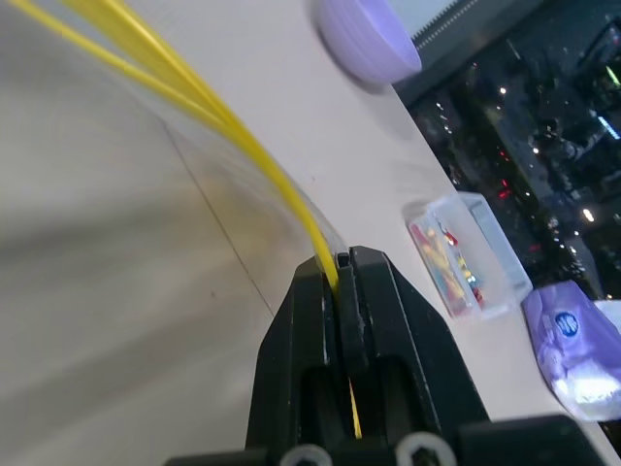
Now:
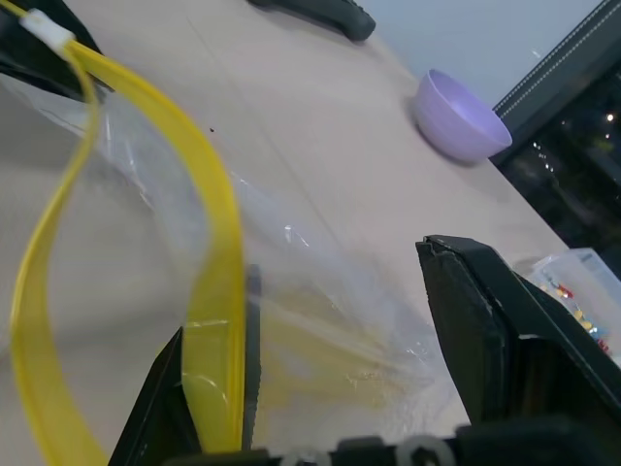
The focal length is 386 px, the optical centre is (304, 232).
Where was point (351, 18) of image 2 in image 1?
out of view
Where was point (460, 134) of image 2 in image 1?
[368, 47]
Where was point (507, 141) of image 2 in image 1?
[416, 63]
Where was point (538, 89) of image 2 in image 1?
[453, 25]
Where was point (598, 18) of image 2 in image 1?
out of view
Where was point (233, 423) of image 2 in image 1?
moved
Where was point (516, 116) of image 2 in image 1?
[428, 52]
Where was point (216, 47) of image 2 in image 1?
out of view
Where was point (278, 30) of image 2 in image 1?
out of view
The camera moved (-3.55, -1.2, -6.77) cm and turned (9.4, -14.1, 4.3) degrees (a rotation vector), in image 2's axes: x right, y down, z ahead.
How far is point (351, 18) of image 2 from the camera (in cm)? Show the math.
Match in image 1: out of view, so can't triangulate
Depth ~ 49.7 cm
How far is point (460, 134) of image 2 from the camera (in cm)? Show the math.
Match in image 1: (368, 47)
Lens distortion: small
Without the rotation = (368, 47) rotated by (-9.4, 14.1, -4.3) degrees = (452, 103)
Parallax in y = 103 - 134 = -31 px
Pixels from centre = 103 - 232 = -129 px
Depth = (focal length * move down - pixels from centre * move ahead) / parallax = (386 * (-1.2) - (-129) * (-6.77)) / (-31) = (-463.2 - 873.33) / (-31) = -1336.53 / (-31) = 43.1 cm
